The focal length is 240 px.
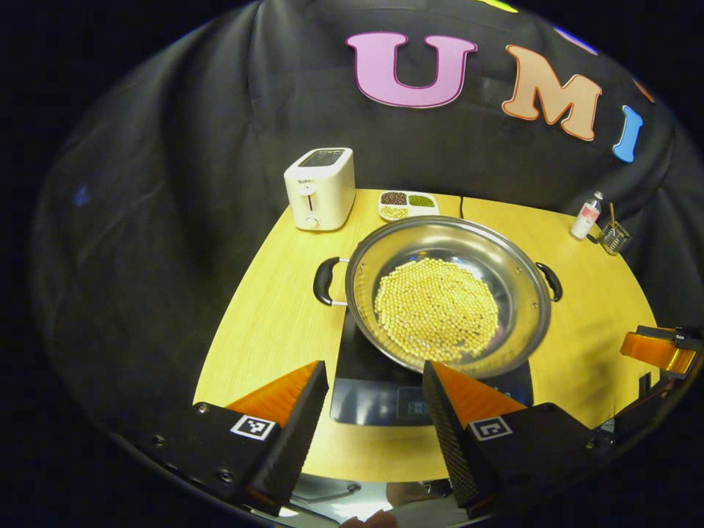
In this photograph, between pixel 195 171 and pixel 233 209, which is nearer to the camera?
pixel 195 171

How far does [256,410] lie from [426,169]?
68.3cm

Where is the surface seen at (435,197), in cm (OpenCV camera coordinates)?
(24.5, -22.9, 64.7)

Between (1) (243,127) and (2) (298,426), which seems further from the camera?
(1) (243,127)

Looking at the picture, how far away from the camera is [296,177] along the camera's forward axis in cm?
44.6

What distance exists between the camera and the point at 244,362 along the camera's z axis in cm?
30.8

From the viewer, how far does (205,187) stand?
1.661ft

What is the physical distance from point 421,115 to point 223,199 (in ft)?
1.935

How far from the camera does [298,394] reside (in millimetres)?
101

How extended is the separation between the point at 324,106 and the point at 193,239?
52.8cm

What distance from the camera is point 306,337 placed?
0.341 metres

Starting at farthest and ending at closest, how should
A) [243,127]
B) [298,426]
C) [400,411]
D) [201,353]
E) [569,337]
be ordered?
1. [201,353]
2. [243,127]
3. [569,337]
4. [400,411]
5. [298,426]

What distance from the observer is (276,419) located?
7.6cm

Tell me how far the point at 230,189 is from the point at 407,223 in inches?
20.88

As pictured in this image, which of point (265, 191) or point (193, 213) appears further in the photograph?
point (265, 191)

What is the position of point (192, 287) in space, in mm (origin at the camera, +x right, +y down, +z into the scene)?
(-458, 70, 555)

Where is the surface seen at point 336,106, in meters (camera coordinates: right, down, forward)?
(-0.053, -0.471, 0.489)

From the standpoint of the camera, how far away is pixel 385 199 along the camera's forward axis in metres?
0.622

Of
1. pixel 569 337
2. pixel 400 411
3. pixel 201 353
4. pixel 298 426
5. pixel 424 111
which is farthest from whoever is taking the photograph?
pixel 201 353

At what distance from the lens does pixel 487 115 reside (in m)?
0.408

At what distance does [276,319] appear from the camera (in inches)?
14.57

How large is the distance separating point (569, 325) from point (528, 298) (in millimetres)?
193

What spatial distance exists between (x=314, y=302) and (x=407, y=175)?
18.96 inches
